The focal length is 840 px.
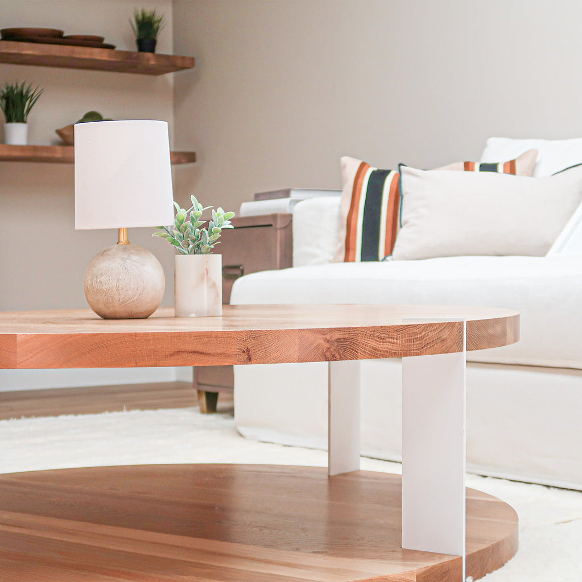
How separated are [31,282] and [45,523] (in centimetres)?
317

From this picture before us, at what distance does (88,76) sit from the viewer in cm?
442

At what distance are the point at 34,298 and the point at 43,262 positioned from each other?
0.62 feet

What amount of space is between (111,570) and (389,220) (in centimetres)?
180

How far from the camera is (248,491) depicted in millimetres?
1472

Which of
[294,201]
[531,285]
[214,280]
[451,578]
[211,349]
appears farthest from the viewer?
[294,201]

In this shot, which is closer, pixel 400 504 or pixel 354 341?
pixel 354 341

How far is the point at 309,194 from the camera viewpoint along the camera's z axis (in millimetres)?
3045

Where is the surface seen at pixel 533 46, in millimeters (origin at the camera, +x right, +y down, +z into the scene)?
(794, -800, 2756)

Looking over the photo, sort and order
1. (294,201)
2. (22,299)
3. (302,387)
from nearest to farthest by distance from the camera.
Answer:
(302,387) → (294,201) → (22,299)

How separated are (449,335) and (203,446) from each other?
1380 mm

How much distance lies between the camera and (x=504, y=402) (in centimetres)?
184

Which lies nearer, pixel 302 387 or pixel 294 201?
pixel 302 387

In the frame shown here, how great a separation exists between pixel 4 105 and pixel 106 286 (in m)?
3.09

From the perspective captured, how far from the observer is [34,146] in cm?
394

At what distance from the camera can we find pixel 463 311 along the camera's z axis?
1323 millimetres

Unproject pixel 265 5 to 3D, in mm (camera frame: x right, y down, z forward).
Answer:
(-120, -1336, 3934)

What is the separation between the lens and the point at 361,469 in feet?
6.16

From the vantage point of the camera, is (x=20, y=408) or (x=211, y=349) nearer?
(x=211, y=349)

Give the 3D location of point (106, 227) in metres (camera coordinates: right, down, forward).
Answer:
(-0.29, -0.10, 1.32)

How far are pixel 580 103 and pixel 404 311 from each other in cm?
160

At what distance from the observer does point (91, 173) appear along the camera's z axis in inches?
51.4

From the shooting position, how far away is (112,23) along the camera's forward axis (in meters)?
4.43
